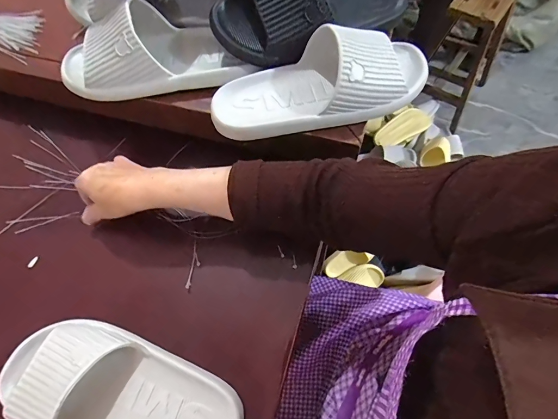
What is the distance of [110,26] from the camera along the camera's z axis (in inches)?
16.69

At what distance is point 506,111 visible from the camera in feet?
4.88

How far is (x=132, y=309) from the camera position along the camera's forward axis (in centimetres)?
42.2

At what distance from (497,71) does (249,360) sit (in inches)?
73.02

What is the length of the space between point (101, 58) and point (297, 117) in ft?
0.86

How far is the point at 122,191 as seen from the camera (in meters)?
0.38

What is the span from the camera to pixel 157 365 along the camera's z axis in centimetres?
35.7

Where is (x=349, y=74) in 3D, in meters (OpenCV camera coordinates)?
(0.079, -0.151, 0.372)

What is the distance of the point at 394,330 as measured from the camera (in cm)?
47.6

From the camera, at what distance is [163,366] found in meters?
0.36

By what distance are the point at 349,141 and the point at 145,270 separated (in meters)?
0.30

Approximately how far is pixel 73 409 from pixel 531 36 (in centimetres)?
227.4

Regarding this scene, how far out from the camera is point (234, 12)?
0.43 metres

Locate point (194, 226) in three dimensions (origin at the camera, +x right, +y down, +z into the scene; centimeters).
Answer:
(-11.3, 2.2, 44.8)

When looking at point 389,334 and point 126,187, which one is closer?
point 126,187

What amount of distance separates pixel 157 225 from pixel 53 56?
1.011 feet

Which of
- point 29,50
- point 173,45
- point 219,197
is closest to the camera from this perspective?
point 219,197

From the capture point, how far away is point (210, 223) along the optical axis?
1.459 ft

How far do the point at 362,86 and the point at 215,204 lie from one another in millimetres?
215

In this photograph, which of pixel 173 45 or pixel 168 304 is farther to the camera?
pixel 173 45

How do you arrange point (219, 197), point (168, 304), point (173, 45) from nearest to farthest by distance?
point (219, 197) → point (168, 304) → point (173, 45)

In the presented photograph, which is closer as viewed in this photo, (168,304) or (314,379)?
(168,304)

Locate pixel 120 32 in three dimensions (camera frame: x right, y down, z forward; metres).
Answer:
(-0.194, -0.217, 0.409)
